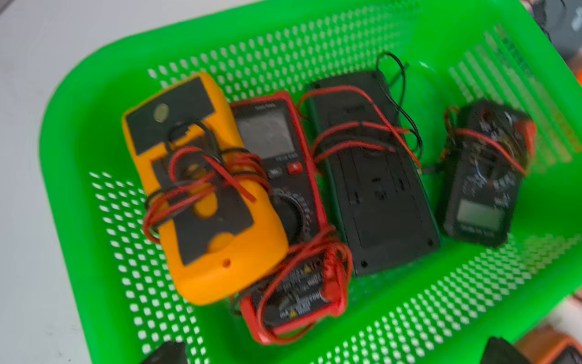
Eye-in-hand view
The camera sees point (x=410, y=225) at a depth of 25.6 cm.
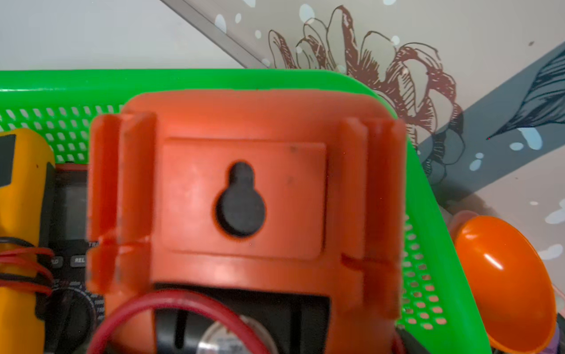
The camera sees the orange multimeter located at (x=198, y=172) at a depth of 6.1 cm.
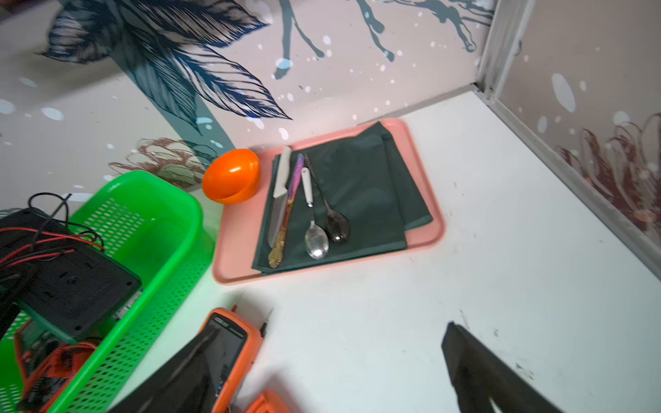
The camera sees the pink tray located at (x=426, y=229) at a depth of 35.3 cm.
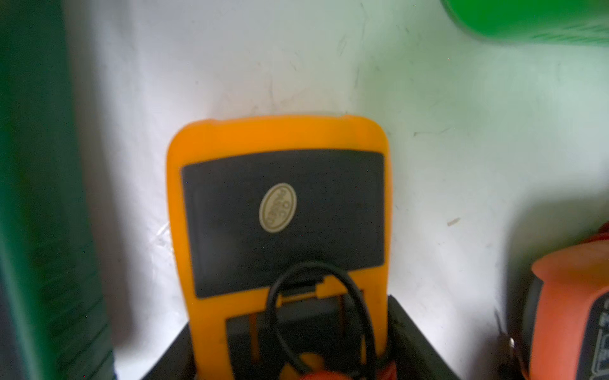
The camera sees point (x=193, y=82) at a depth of 8.0 cm.
